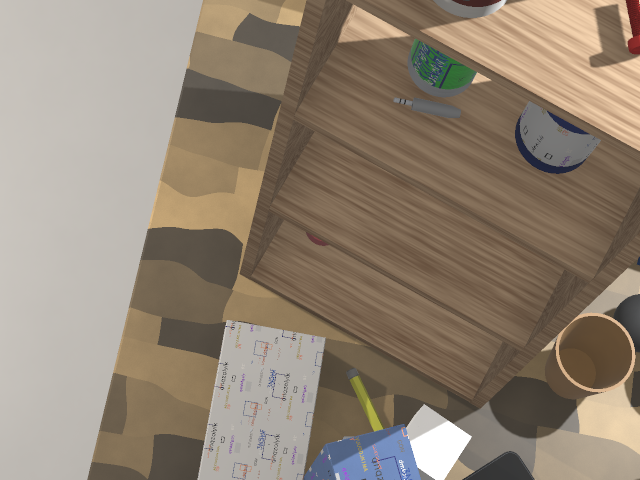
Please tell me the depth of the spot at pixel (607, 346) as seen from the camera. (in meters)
1.52
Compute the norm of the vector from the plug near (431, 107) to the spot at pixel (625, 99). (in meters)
0.22
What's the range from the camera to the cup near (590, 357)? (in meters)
1.56
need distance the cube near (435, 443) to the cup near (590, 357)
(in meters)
0.20
